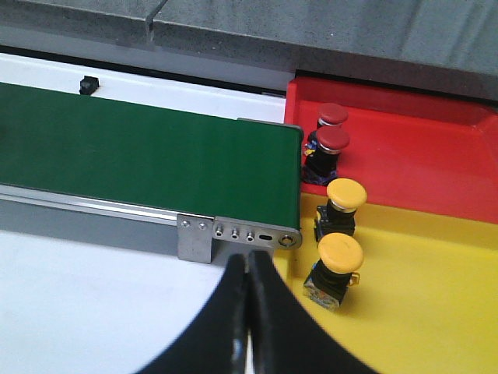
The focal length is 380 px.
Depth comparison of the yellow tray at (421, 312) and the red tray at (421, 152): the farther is the red tray.
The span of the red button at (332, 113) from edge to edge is 3.5 centimetres.
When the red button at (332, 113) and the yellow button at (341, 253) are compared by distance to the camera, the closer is the yellow button.
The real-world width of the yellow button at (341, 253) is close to 3.6 centimetres.
